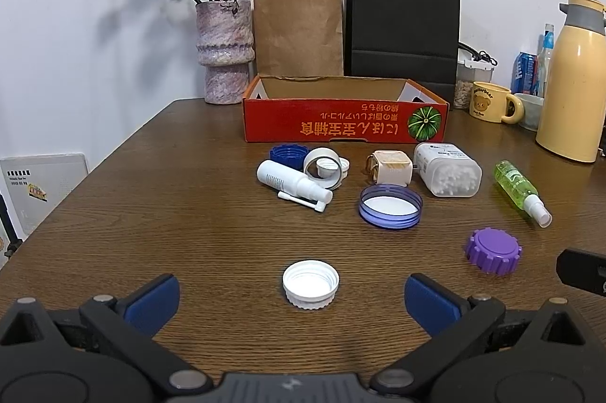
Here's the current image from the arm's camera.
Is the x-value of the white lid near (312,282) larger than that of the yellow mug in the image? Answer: no
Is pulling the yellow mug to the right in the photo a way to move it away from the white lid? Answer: yes
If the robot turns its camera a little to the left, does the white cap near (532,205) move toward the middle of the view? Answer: no
